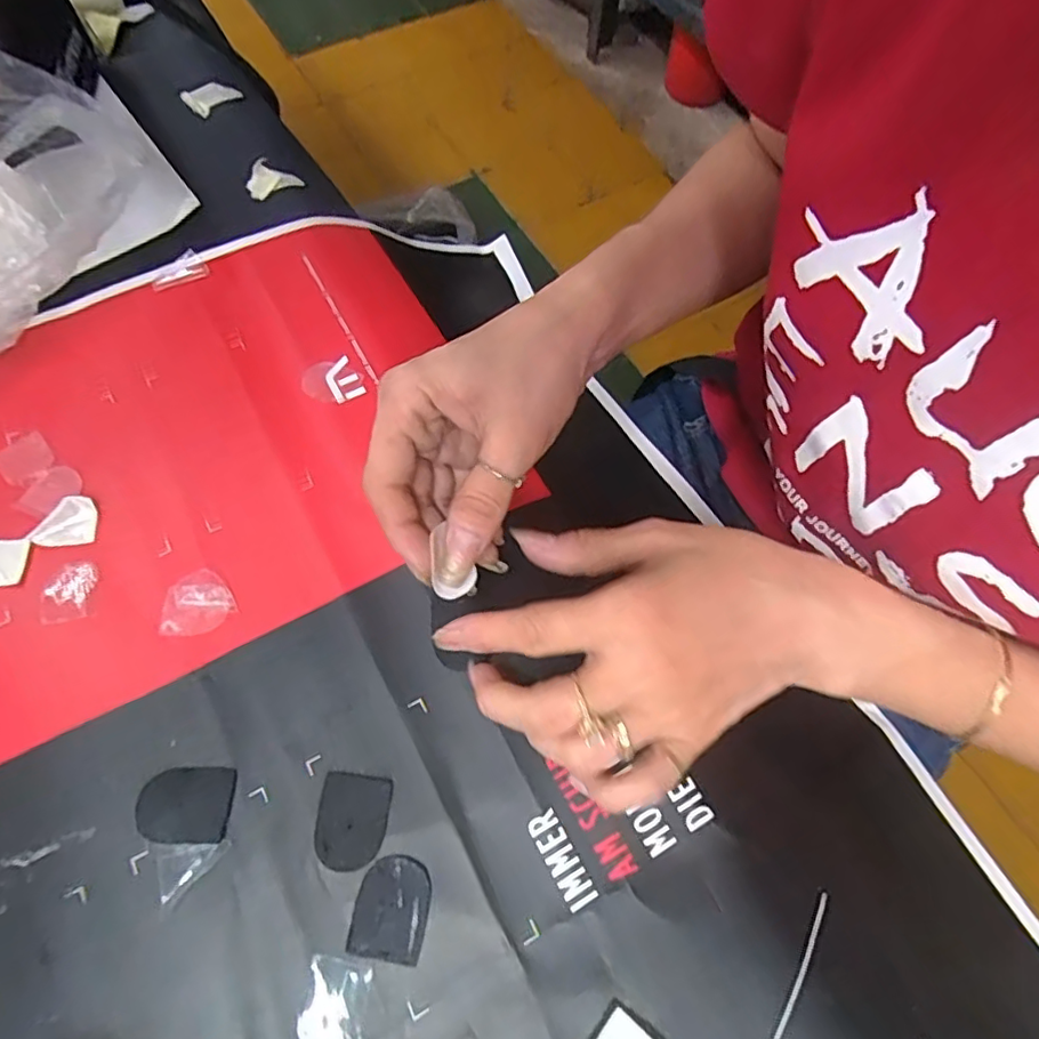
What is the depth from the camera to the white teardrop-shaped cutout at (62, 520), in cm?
30.4
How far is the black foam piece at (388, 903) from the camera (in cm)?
24.7
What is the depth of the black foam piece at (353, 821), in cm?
25.9
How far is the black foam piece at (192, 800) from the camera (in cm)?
25.9
